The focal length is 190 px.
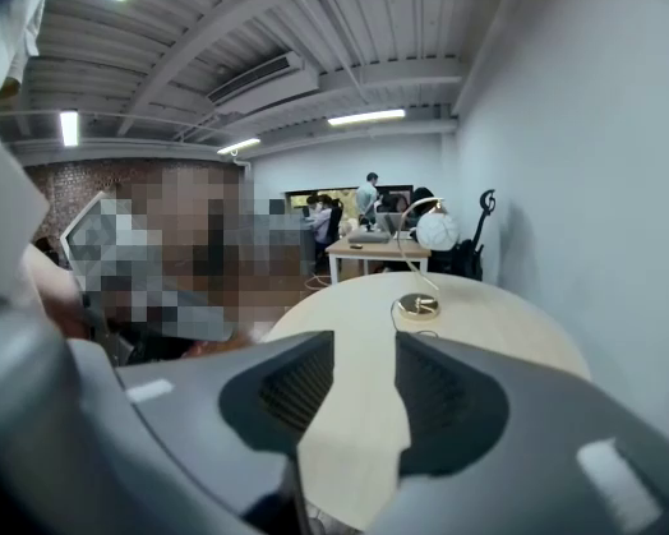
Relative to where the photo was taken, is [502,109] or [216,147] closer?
[502,109]

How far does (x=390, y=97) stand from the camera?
2.575 metres

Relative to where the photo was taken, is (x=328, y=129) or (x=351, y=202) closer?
(x=328, y=129)

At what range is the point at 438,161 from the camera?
10.390 feet

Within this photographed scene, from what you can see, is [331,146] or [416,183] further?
[331,146]

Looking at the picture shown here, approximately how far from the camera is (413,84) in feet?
6.822

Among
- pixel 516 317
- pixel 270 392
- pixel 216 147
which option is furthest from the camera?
pixel 216 147

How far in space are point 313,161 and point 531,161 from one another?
4.363m

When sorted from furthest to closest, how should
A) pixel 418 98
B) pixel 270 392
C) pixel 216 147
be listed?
pixel 216 147, pixel 418 98, pixel 270 392

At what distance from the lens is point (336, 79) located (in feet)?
6.172

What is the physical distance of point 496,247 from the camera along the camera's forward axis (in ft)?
4.819

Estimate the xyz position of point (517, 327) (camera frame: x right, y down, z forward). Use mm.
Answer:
(583, 217, 459)

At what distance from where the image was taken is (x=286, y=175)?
183.91 inches

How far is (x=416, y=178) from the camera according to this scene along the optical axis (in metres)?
3.472

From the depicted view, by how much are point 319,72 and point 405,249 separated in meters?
2.727

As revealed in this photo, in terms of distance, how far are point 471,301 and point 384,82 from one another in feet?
8.852

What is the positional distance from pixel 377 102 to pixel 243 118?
2453 millimetres

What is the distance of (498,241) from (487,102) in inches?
59.15

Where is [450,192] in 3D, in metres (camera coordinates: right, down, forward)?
(2.133, -1.379, 3.007)

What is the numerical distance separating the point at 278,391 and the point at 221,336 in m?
0.144

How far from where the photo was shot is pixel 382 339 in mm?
555

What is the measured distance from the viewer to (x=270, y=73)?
60.14 inches

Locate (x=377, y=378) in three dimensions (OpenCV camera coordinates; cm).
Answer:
(9.5, 26.8, 42.7)
